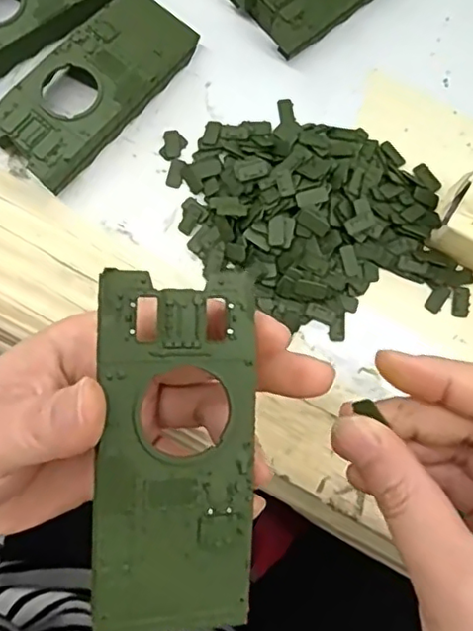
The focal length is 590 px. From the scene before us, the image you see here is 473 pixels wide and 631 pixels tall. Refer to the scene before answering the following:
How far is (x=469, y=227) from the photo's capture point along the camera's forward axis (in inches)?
9.73

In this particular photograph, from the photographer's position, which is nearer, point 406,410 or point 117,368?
point 117,368

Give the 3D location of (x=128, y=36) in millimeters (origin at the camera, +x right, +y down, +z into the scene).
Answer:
(-52, -135, 278)

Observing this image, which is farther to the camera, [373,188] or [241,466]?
[373,188]

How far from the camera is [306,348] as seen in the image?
27.1 cm

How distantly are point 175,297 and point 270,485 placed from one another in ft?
0.419

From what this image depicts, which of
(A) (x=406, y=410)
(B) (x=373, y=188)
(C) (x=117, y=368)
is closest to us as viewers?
(C) (x=117, y=368)

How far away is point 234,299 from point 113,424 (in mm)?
49

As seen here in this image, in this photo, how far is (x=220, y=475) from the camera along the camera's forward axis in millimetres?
176

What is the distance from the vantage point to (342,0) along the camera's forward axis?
0.280 meters

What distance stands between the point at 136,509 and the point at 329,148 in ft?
0.600

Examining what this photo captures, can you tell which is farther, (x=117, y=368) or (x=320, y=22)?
(x=320, y=22)

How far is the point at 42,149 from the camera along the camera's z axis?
0.263 meters

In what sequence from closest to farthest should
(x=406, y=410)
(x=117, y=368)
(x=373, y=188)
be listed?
(x=117, y=368) → (x=406, y=410) → (x=373, y=188)

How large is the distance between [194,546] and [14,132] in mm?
196

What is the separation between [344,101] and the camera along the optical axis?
28.9 centimetres

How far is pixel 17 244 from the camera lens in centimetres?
27.1

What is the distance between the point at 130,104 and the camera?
27.3 centimetres

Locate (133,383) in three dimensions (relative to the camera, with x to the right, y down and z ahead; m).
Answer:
(-0.029, 0.019, 0.168)

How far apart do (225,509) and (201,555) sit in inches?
0.58

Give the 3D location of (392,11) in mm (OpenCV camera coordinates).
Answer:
(80, -156, 296)

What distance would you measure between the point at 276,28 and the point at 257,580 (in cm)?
43.7

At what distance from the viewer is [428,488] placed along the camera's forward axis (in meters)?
0.179
